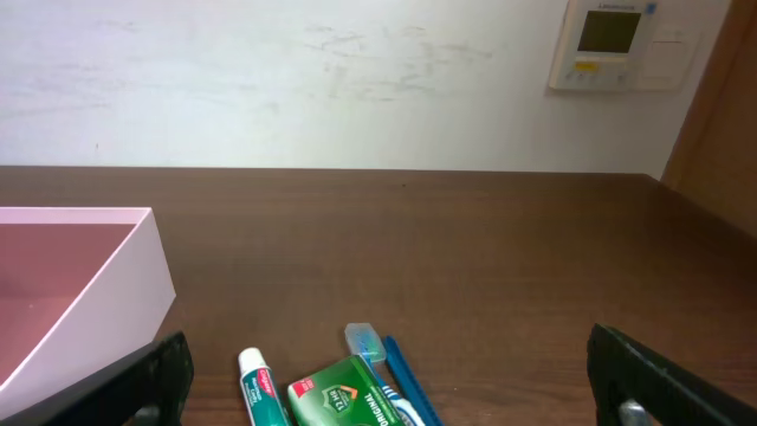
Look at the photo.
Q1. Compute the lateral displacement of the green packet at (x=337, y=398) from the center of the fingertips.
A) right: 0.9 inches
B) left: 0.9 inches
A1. B

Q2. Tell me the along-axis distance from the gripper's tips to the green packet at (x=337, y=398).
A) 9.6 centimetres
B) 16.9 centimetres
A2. A

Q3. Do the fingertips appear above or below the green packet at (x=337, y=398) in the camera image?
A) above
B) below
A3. A

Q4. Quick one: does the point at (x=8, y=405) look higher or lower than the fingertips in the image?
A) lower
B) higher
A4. A

